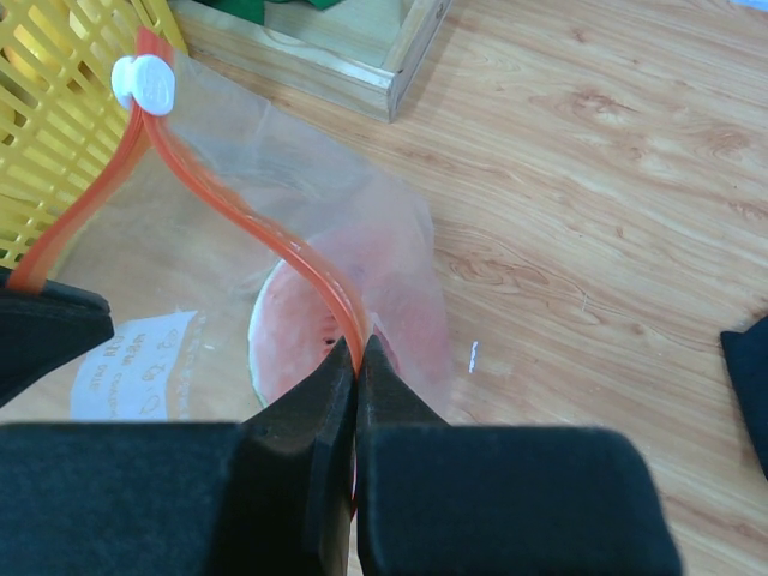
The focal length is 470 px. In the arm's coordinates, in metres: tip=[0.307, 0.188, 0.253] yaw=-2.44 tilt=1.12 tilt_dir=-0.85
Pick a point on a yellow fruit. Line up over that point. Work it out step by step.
Yellow fruit: pixel (52, 60)
Going straight down, the gripper lands at: (384, 382)
Error right in the picture ≈ -0.221 m
Error up in the picture ≈ 0.205 m
Picture right, in the arm's axes = (cos(yaw), sin(yaw)) = (cos(-2.44), sin(-2.44)) = (-0.764, -0.645)
Picture up, in the arm's axes = (-sin(yaw), cos(yaw)) = (0.645, -0.764)
Move = error right × picture right + error up × picture up = -0.221 × (-0.764, -0.645) + 0.205 × (0.645, -0.764) = (0.301, -0.014) m
New position = tip + move = (0.307, 0.188) + (0.301, -0.014) = (0.608, 0.174) m
Length of the move = √(0.301² + (-0.014)²) = 0.301 m
Already lined up (within 0.02 m)? 0.301 ≥ 0.02, so no
